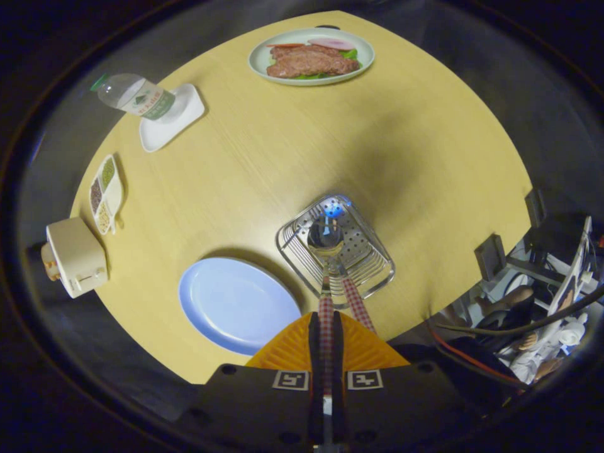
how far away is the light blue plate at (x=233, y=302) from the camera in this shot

0.293 meters.

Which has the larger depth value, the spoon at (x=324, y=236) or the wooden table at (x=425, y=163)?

The wooden table.

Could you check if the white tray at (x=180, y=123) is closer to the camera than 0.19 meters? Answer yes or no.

No.

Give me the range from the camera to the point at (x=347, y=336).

0.100 meters.

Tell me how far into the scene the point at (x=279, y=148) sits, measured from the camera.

0.266 meters.

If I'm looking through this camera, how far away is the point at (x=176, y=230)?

0.293 meters.

